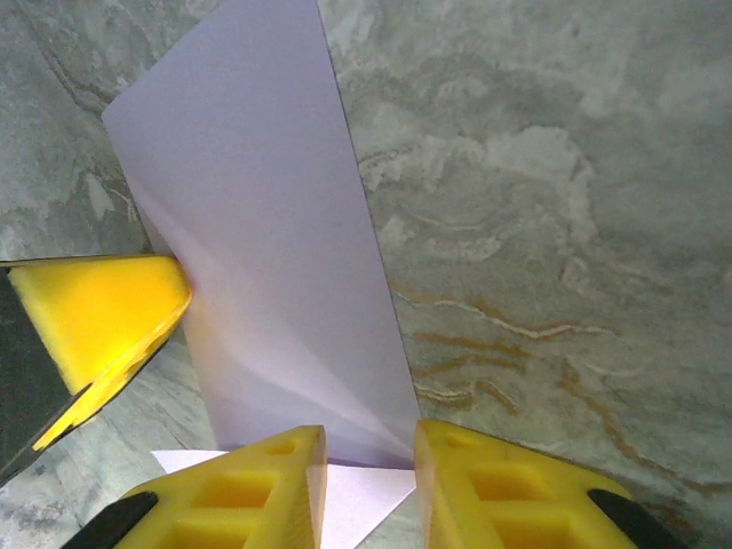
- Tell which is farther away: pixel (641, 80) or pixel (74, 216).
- pixel (74, 216)
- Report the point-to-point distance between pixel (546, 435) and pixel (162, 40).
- around 121 mm
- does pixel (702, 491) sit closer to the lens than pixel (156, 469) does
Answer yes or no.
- yes
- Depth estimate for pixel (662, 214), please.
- around 53 mm
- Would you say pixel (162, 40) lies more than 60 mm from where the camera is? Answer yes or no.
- yes
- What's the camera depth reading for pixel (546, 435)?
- around 74 mm
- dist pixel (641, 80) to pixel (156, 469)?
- around 280 mm
